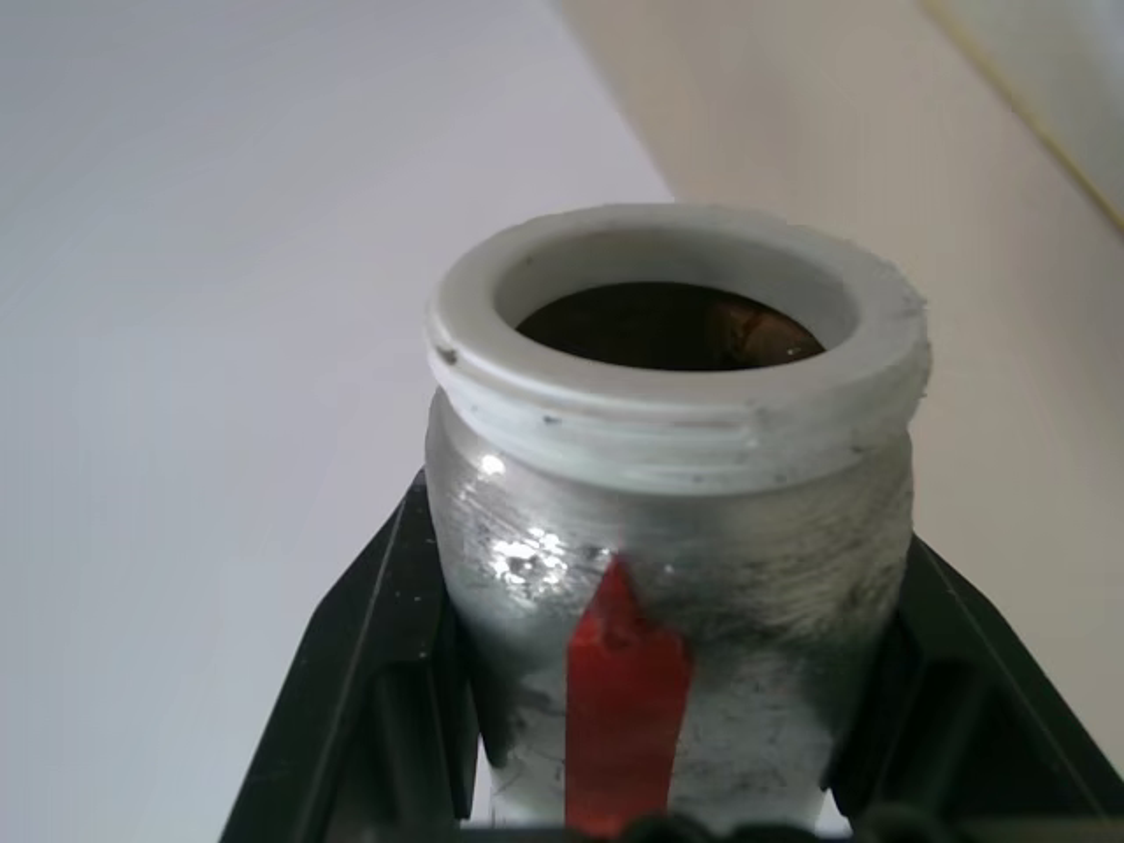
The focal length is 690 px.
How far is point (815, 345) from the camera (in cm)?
6.4
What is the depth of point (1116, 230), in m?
0.181
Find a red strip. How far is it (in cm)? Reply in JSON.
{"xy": [615, 777], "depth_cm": 6.3}
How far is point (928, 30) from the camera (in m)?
0.214
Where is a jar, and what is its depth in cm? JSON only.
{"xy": [750, 490], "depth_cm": 5.2}
